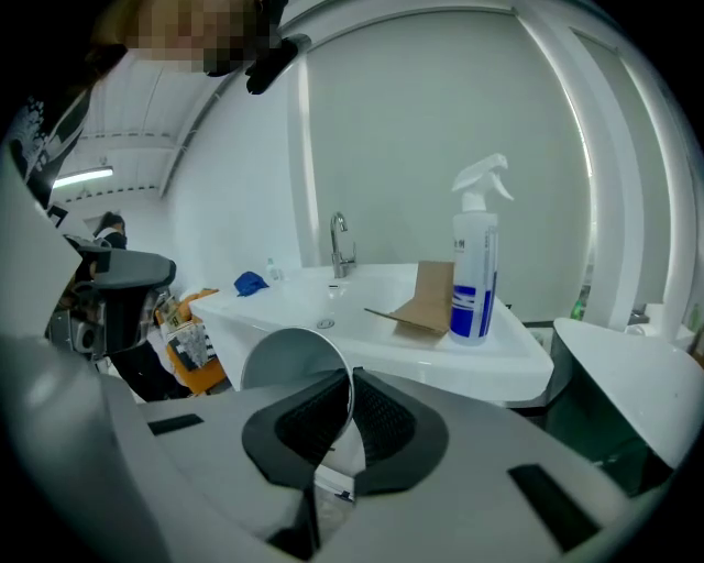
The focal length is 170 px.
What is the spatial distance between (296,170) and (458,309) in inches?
39.12

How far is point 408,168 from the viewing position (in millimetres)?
664

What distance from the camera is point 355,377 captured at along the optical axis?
9.5cm

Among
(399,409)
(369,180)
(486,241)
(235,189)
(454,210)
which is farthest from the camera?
(235,189)

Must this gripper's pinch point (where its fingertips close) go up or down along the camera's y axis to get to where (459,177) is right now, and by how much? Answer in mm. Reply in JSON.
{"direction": "up", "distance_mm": 210}

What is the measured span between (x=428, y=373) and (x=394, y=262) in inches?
28.05

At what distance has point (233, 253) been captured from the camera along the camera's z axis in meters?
1.132

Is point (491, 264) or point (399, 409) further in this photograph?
point (491, 264)

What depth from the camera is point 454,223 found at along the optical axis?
0.666 ft

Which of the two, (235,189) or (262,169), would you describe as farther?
(235,189)

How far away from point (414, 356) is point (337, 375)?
125mm

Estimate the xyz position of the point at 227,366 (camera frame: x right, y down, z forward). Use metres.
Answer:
(-0.587, 0.369, 0.621)

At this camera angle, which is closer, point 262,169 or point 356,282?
point 356,282

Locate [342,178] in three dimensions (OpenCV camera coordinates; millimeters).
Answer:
(-54, -598, 806)

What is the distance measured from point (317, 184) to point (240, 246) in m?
0.720

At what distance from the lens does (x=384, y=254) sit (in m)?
0.840

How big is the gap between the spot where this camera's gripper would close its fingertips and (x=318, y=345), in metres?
0.026

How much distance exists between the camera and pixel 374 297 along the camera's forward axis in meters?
0.617

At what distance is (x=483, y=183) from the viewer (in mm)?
151

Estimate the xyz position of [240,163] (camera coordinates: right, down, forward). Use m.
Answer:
(-0.791, -0.879, 0.867)

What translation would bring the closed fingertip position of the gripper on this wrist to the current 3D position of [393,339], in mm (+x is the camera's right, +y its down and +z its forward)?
(78, 37, 170)

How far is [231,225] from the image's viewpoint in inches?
41.89

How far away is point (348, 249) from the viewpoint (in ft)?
2.687

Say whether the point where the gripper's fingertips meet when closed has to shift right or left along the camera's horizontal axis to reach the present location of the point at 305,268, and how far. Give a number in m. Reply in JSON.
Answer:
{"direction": "left", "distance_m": 0.243}

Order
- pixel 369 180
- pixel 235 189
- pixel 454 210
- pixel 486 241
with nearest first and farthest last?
pixel 486 241, pixel 454 210, pixel 369 180, pixel 235 189

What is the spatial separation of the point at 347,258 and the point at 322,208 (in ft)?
1.414

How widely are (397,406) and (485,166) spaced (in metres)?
0.257
